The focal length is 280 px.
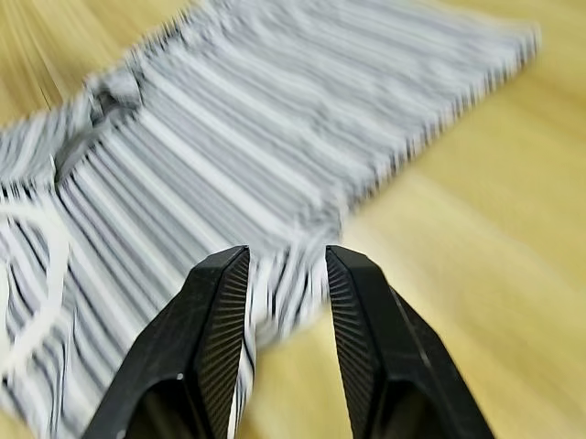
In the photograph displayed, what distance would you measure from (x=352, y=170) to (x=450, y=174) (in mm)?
61

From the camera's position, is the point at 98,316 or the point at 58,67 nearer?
the point at 98,316

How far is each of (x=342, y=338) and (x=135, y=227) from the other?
17.6cm

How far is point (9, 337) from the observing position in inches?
7.04

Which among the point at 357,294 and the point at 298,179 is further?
the point at 298,179

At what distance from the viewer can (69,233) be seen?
205 mm

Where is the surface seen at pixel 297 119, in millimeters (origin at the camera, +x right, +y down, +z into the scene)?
(4, -90, 215)

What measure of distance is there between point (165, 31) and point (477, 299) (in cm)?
37.7

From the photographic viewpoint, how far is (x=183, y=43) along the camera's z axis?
11.15 inches

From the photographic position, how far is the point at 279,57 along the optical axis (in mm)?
249

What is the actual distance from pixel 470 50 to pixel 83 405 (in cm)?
35.7

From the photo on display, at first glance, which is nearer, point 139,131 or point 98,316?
point 98,316

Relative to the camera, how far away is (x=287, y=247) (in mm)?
174

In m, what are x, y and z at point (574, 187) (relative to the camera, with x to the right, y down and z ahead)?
(0.166, -0.029, 0.161)

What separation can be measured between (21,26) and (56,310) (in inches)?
18.23

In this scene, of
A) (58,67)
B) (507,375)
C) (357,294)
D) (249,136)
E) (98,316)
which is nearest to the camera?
(357,294)

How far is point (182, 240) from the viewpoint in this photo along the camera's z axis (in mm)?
188

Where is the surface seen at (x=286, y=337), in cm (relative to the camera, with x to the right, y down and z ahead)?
(-0.3, 5.6, 15.2)

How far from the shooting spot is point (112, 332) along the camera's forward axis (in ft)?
0.556

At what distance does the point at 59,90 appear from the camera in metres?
0.286

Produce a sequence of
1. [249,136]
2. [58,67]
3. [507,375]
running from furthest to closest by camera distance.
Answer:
[58,67] > [249,136] > [507,375]

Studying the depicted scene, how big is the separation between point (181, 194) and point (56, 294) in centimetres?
10.6

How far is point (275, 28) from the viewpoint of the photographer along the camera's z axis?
0.268m
